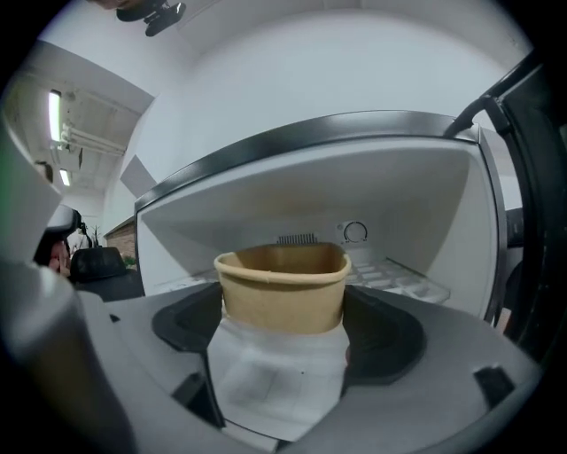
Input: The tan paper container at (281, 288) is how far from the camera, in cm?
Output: About 6.5 centimeters.
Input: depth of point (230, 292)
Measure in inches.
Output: About 3.0 inches.
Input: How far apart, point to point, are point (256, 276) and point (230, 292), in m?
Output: About 0.026 meters.
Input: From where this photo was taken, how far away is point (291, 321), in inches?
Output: About 2.6 inches.
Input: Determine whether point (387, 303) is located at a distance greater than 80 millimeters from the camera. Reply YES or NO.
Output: NO.
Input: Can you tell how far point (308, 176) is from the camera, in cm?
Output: About 8.9 centimeters.
